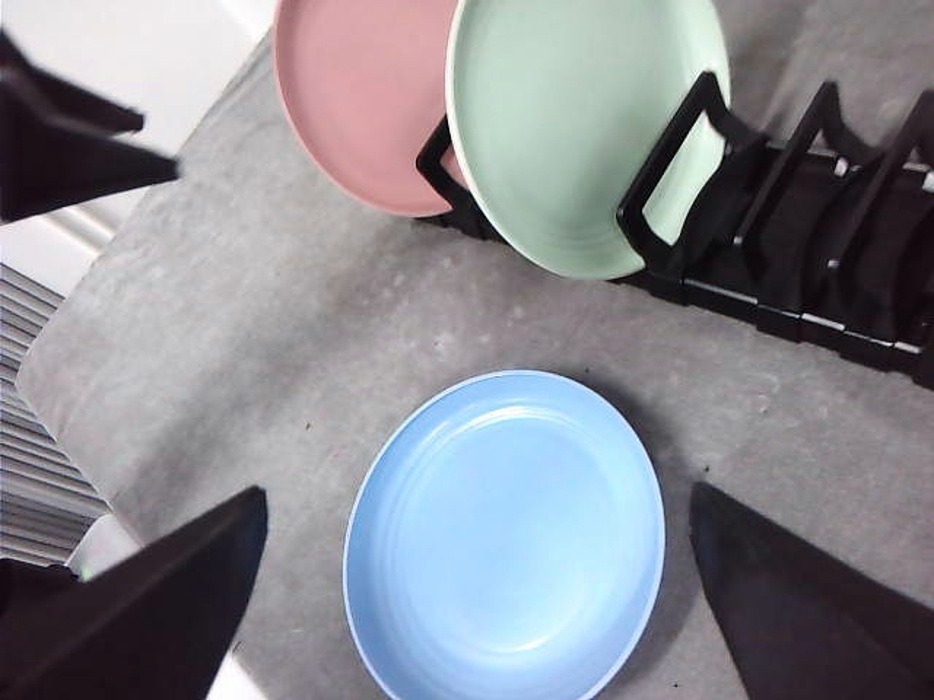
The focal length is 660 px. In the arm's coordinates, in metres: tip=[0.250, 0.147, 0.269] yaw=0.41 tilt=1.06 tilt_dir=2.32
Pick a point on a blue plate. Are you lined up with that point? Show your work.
Blue plate: pixel (504, 533)
Going straight down, the gripper lands at: (753, 680)
Gap right in the picture ≈ -0.119 m
Gap up in the picture ≈ 0.082 m
Picture right, in the arm's axes = (cos(yaw), sin(yaw)) = (cos(0.41), sin(0.41)) = (0.917, 0.399)
Picture up, in the arm's axes = (-sin(yaw), cos(yaw)) = (-0.399, 0.917)
Move = gap right × picture right + gap up × picture up = -0.119 × (0.917, 0.399) + 0.082 × (-0.399, 0.917) = (-0.142, 0.028) m
New position = tip + move = (0.250, 0.147) + (-0.142, 0.028) = (0.108, 0.175) m
Distance to move = √((-0.142)² + 0.028²) = 0.145 m
Lined up (within 0.02 m)? 0.145 ≥ 0.02, so no
